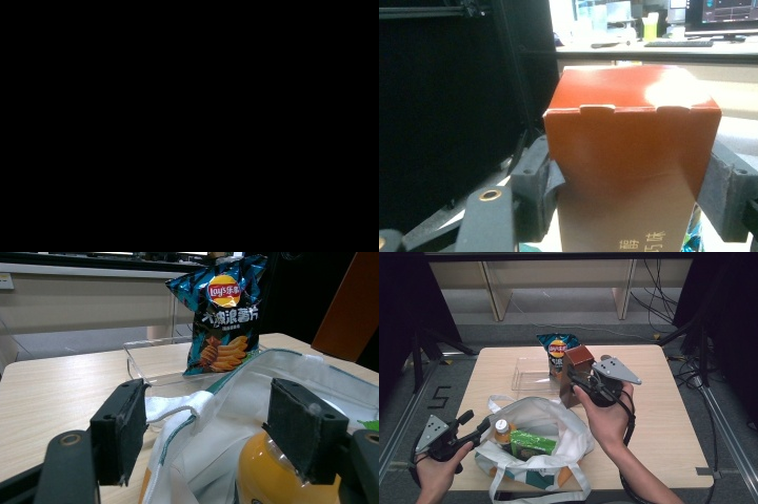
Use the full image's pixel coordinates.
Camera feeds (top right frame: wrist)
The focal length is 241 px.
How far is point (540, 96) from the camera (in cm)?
149.4
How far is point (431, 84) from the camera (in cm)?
110.8
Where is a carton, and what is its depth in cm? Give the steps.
Pixel: (634, 136)
Edges: (559, 164), (706, 164)
Size in pixels = 706 - 559 = 147 px
Physical size ~ 5.0 cm
Depth = focal length * physical size / size in pixels = 241 * 5.0 / 147 = 8.2 cm
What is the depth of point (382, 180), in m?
1.02
